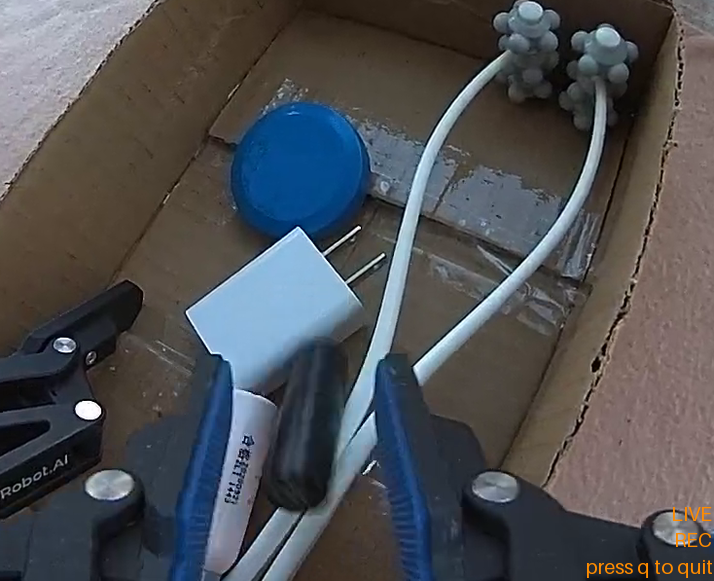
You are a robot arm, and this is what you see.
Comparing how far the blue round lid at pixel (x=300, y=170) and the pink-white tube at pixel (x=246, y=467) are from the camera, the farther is the blue round lid.
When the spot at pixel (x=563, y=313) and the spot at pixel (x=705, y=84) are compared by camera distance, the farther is the spot at pixel (x=705, y=84).
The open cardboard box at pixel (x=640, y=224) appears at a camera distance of 14.2 cm.
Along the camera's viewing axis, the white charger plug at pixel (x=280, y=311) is 18.0 cm out.
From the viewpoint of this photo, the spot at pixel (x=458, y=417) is 18.7 cm away.
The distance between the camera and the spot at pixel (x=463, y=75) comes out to 22.7 cm.
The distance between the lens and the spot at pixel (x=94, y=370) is 20.1 cm.
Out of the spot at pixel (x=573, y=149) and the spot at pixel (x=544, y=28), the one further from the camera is the spot at pixel (x=573, y=149).
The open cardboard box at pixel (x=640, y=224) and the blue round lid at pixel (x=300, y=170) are 11.3 cm apart.
